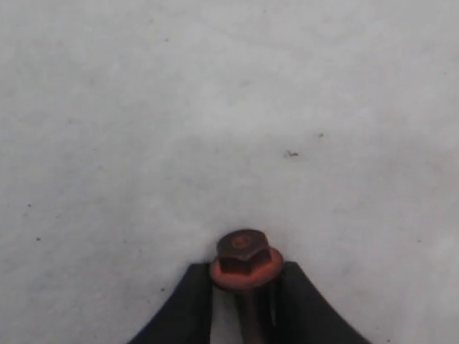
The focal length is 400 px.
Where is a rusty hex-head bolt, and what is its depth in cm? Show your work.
Pixel: (247, 263)
Opposite edges: (212, 276), (270, 247)
Size in pixels = √((270 - 212)² + (276 - 247)²) = 65 px
Real size ≈ 1.6 cm
Distance = focal length · real size / size in pixels = 400 · 1.6 / 65 = 9.8 cm
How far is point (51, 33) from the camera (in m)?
0.089
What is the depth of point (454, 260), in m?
0.126
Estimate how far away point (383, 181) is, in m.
0.114
